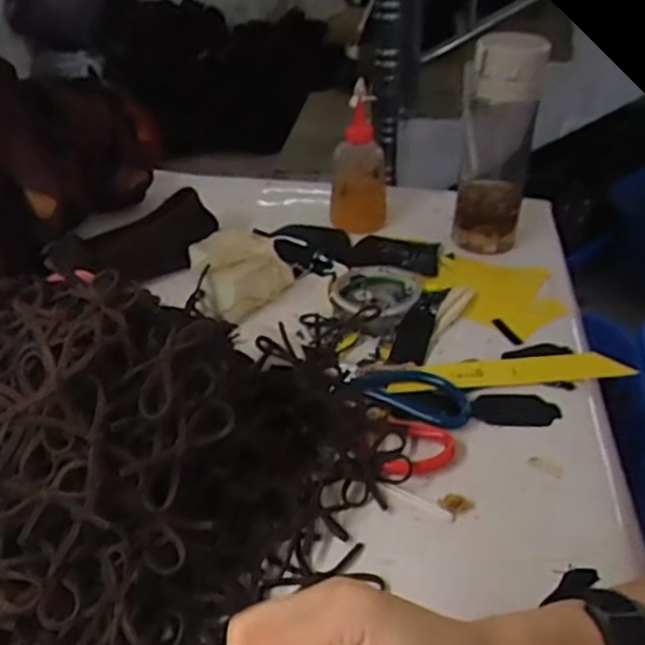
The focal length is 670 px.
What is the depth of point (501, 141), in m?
0.649
